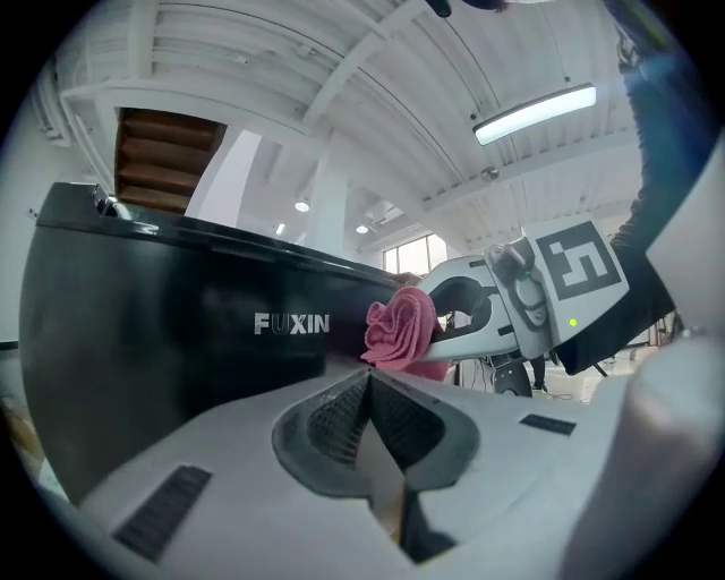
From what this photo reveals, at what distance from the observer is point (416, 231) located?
658.6 cm

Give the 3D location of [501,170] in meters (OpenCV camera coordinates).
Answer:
(1.670, -1.428, 1.551)

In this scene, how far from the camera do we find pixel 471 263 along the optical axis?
14.7cm

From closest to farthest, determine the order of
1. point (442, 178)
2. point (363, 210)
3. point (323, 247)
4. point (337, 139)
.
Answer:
1. point (323, 247)
2. point (337, 139)
3. point (442, 178)
4. point (363, 210)

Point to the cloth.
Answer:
[402, 330]

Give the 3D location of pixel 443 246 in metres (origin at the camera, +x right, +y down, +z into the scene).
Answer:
(2.846, -1.444, 5.950)

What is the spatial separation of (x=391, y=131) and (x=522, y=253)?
2.001 meters

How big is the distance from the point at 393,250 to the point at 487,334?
8052 millimetres

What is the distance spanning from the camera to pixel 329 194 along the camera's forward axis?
4.087 feet

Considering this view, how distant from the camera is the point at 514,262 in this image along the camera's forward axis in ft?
0.355

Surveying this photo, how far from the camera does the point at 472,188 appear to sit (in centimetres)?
183.7

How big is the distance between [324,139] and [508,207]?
2.964m

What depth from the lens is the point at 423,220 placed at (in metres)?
2.494

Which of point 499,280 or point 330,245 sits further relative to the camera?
point 330,245

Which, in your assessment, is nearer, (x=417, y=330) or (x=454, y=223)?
(x=417, y=330)

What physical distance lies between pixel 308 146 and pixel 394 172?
1.110 m

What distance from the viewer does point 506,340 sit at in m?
0.106

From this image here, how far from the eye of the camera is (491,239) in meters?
3.221
